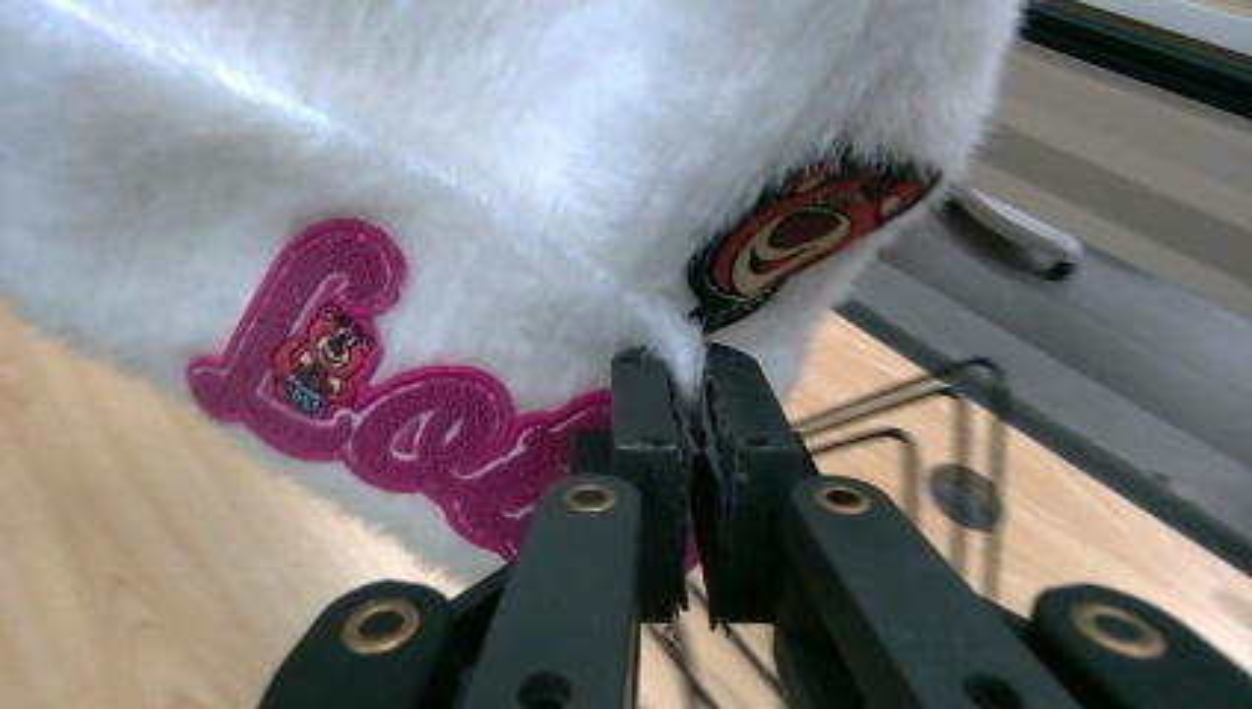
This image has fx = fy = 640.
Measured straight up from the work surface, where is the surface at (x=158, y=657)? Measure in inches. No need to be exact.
0 in.
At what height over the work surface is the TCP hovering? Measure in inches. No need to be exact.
9 in.
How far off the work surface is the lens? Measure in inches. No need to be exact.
13 in.
